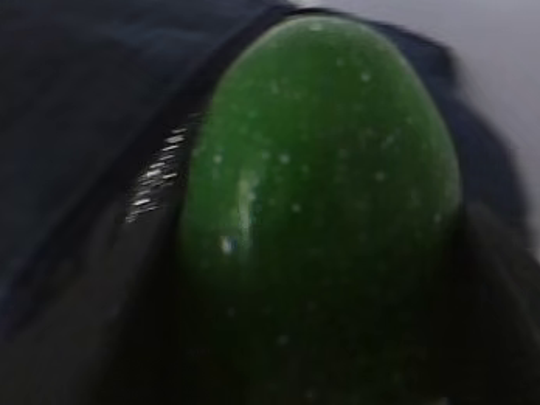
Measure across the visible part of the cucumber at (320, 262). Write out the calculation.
True size ≈ 3.6 cm
Endpoints: (178, 250), (444, 274)
Size in pixels = sqrt((444 - 178)^2 + (274 - 250)^2) = 267 px
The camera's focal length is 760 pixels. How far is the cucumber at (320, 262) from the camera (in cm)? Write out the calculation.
Distance = focal length * true size / size in pixels = 760 * 3.6 / 267 = 10.2 cm
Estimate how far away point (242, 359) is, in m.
0.097
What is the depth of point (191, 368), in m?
0.101
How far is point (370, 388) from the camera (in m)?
0.098
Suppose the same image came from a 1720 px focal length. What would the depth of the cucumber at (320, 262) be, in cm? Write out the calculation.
Distance = focal length * true size / size in pixels = 1720 * 3.6 / 267 = 23.2 cm
